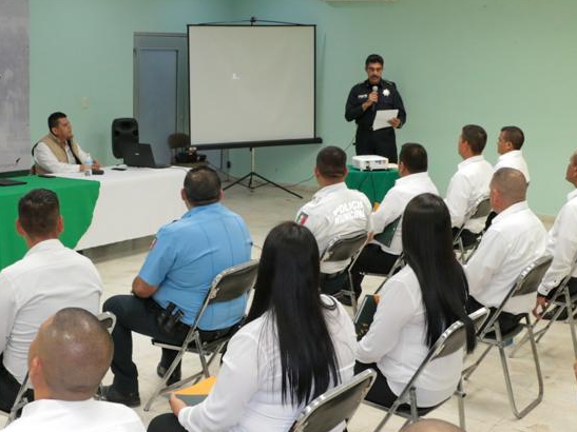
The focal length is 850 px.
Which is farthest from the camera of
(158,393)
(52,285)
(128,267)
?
(128,267)

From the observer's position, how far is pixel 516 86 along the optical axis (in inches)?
383

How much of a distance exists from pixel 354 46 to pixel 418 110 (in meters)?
1.16

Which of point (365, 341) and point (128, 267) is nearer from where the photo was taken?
point (365, 341)

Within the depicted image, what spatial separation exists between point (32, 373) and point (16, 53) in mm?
7440

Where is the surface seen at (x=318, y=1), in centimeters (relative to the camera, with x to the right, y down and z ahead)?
(37, -273, 1087)

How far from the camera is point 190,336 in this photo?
396cm

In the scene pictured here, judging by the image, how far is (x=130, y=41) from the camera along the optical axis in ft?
33.1

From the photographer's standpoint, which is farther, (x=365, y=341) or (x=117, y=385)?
(x=117, y=385)

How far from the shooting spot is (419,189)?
557 cm

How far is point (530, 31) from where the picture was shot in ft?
31.4

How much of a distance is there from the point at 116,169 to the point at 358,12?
4.52 m

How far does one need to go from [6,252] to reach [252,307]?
3.73 meters

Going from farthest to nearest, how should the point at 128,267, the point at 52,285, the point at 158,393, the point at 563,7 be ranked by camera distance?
the point at 563,7 → the point at 128,267 → the point at 158,393 → the point at 52,285

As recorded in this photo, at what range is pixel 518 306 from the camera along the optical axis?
14.3ft

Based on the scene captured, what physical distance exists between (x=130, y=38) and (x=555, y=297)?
6.67m

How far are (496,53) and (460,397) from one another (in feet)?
22.2

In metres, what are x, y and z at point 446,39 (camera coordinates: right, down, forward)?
(1.82, -2.05, 10.09)

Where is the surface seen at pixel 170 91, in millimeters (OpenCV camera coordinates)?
(-1512, -1602, 10785)

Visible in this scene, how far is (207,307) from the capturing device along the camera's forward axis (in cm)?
400

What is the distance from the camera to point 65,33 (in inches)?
366

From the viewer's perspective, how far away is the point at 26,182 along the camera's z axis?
21.1 ft

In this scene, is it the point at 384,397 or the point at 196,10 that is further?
the point at 196,10
